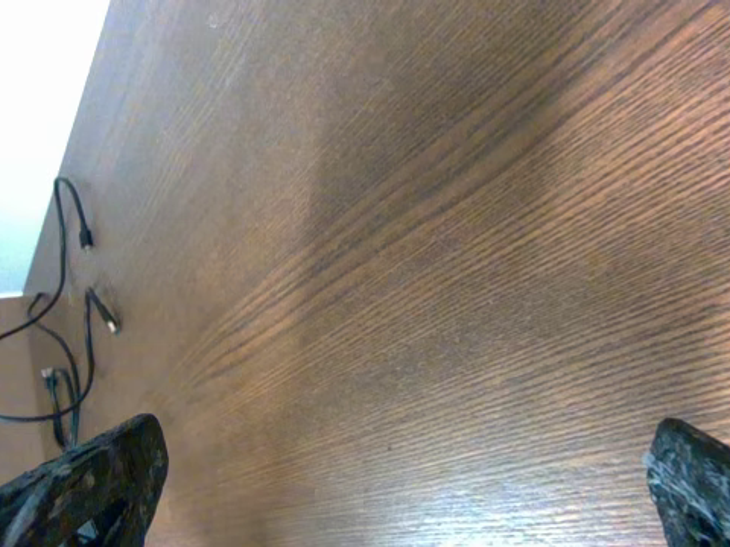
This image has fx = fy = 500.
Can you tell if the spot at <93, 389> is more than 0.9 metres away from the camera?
No.
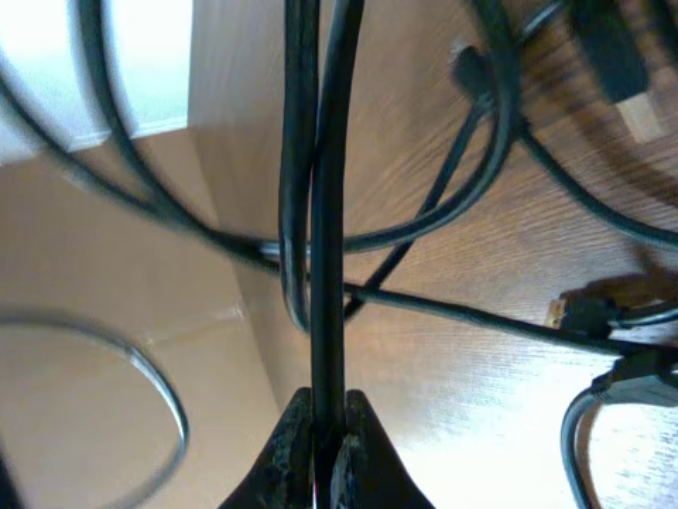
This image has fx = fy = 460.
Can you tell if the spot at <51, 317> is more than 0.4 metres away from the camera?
Yes.
